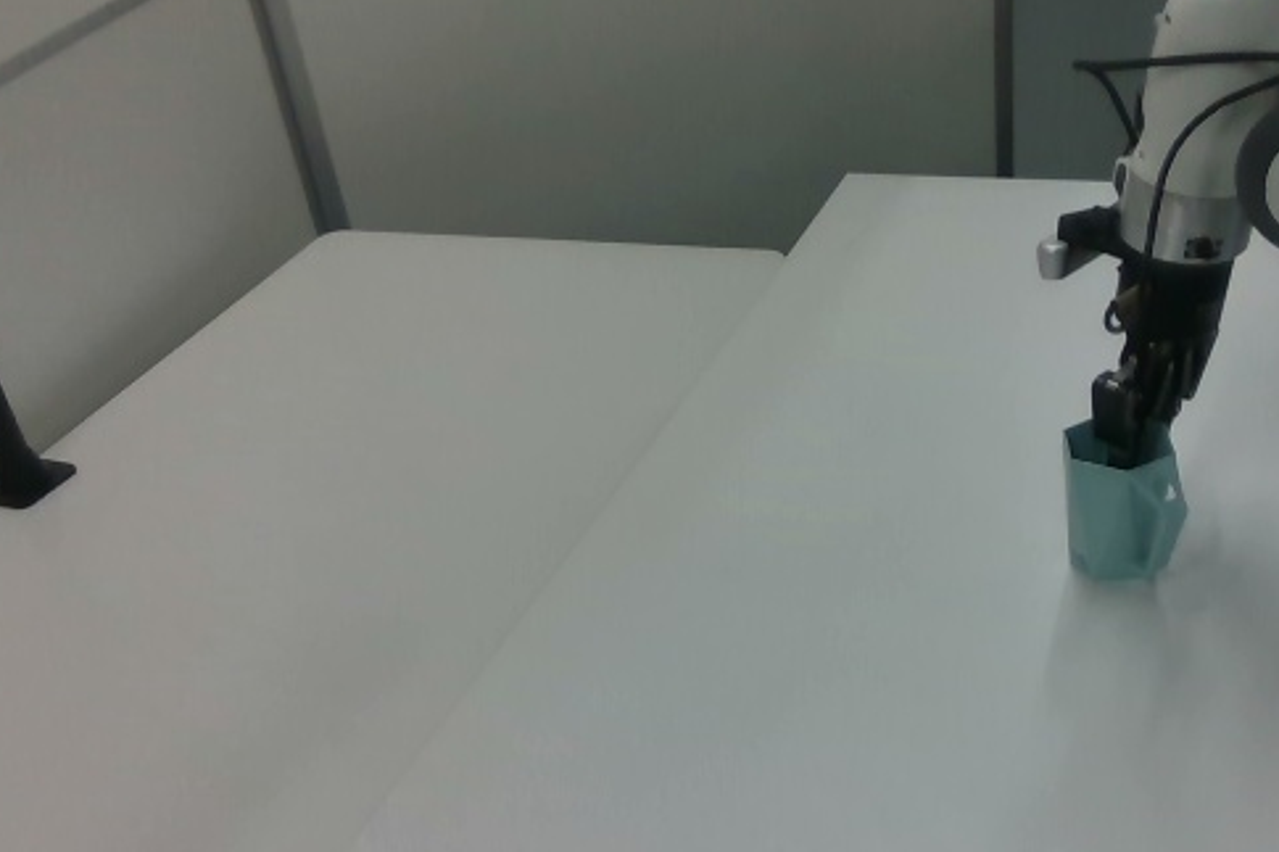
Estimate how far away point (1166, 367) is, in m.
1.140
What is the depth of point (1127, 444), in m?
1.181
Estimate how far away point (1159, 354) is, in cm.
113.7
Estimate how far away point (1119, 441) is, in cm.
118.7
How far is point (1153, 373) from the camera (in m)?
1.144
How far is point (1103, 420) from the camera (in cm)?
116.0
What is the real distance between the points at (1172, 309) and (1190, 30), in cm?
18.8
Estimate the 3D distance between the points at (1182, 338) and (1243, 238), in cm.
9.8
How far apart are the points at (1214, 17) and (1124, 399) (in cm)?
25.9
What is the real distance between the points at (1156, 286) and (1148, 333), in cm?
3.6
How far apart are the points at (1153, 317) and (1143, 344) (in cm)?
2.1
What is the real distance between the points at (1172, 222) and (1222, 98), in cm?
8.7
